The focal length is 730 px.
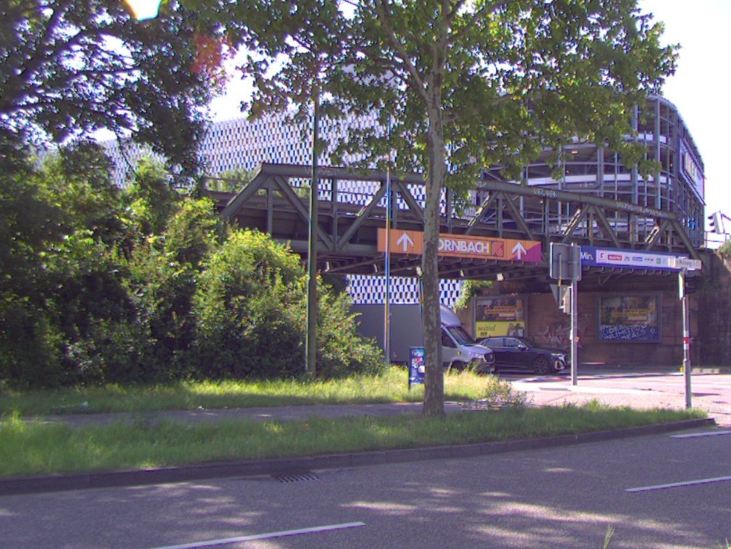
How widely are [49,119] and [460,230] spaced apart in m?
20.9

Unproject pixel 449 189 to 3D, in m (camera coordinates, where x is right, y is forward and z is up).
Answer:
(1.71, 14.77, 1.63)

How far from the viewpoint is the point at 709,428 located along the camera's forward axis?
1202 centimetres

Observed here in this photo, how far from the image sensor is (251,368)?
825 inches

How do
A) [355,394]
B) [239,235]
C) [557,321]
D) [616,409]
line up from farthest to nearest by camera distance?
[557,321] > [239,235] > [355,394] > [616,409]

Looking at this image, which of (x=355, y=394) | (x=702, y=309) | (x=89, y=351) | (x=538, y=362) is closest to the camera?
(x=355, y=394)

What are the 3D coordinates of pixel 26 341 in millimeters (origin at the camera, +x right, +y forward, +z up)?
(-8385, 19061, -1616)

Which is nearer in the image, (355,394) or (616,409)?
(616,409)

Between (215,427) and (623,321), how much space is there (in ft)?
119

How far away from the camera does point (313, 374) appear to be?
2054cm

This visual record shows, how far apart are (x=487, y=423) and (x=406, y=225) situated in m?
23.0

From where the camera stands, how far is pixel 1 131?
67.5 ft

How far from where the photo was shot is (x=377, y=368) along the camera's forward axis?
78.0 feet

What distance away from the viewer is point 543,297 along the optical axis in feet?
151

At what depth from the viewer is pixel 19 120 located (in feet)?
68.4

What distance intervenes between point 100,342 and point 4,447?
1100 cm

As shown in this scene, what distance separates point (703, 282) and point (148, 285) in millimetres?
32428

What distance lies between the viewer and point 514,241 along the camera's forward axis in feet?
118

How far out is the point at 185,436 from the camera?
36.3 feet

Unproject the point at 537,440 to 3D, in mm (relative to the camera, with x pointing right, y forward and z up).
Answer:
(2618, 10815, -2405)

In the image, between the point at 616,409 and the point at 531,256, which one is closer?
the point at 616,409

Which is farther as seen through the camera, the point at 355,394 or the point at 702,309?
the point at 702,309

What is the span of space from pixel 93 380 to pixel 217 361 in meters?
3.19
